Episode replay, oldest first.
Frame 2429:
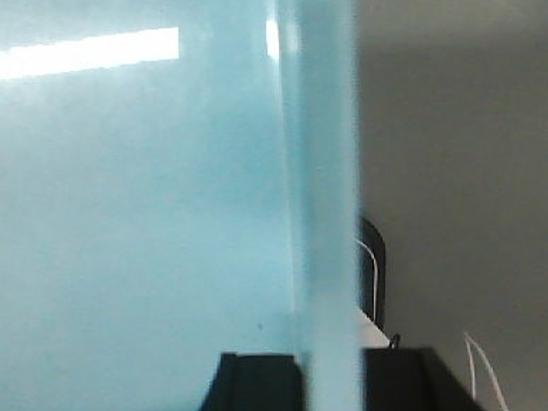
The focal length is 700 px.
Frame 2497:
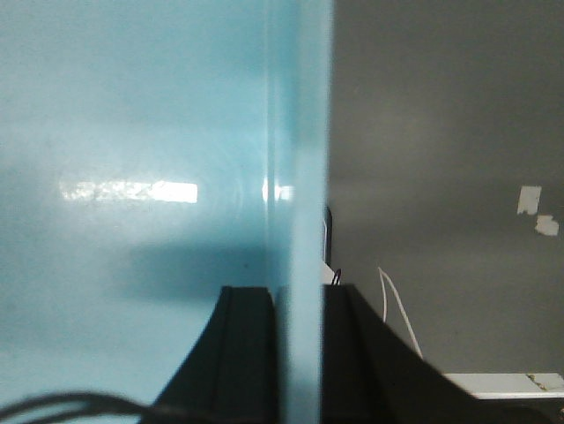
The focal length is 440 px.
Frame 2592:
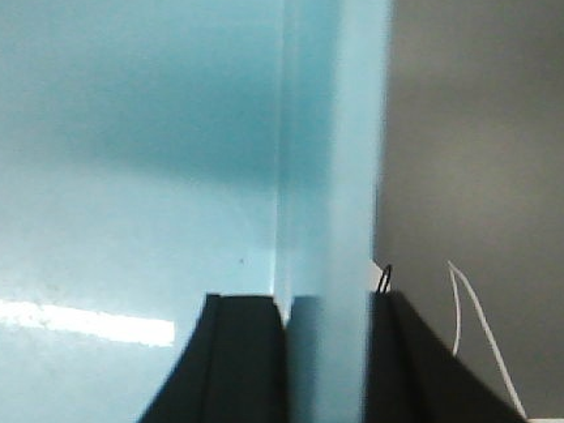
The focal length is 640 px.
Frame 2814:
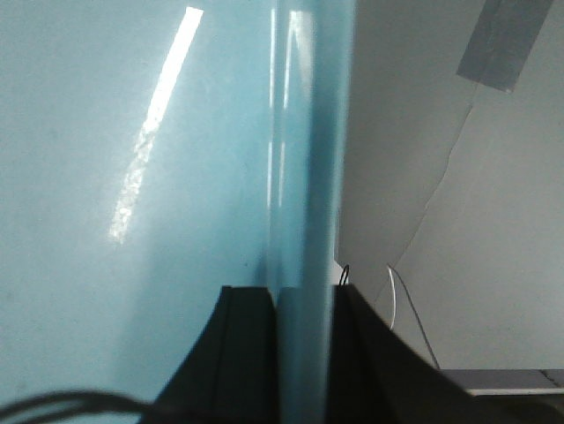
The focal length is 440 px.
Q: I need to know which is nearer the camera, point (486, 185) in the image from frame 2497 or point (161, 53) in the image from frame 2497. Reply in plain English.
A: The nearer one is point (161, 53) in the image from frame 2497.
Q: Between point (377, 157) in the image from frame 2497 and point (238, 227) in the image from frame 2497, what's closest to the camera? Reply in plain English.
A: Point (238, 227) in the image from frame 2497.
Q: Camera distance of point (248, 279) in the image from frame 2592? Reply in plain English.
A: Around 7.5 inches.
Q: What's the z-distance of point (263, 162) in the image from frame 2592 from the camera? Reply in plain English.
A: The depth is 7.4 inches.
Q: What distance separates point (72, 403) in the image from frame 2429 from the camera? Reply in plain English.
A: About 7.4 inches from the camera.
